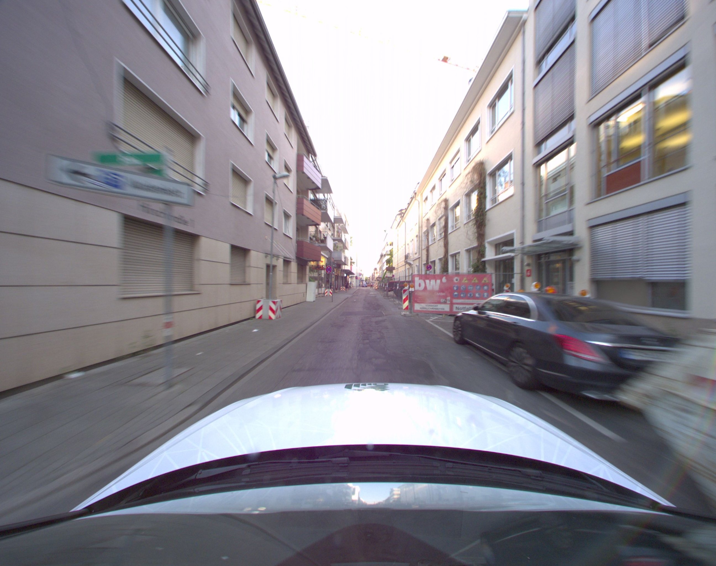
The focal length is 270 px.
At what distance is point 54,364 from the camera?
3.98 m

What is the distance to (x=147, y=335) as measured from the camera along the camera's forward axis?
5660mm

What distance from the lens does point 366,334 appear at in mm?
8190

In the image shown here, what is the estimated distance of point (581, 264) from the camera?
339 inches

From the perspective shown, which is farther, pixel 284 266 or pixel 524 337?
pixel 284 266

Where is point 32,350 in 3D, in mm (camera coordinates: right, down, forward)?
(-4580, 950, 3714)

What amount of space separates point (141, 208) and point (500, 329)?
7.38 metres

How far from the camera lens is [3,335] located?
11.2 feet

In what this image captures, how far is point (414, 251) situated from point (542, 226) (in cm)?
2844

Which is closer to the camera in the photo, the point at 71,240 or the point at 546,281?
the point at 71,240

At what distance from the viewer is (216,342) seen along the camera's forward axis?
269 inches

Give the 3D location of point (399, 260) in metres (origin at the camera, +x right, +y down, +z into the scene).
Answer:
(7.96, -4.56, 58.61)

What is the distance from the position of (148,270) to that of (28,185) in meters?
2.56

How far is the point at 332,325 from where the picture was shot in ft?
34.0

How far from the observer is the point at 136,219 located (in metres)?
5.60

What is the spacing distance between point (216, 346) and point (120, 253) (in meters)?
2.67

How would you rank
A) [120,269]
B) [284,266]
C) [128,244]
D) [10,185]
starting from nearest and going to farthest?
1. [10,185]
2. [120,269]
3. [128,244]
4. [284,266]

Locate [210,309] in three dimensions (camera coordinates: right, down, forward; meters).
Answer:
(-4.53, 0.82, 7.95)

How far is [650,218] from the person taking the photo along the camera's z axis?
6595mm

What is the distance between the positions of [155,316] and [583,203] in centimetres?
1235

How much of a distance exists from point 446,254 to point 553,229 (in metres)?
12.8

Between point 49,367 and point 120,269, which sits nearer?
point 49,367

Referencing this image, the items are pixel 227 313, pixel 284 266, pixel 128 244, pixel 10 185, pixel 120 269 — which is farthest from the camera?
pixel 284 266
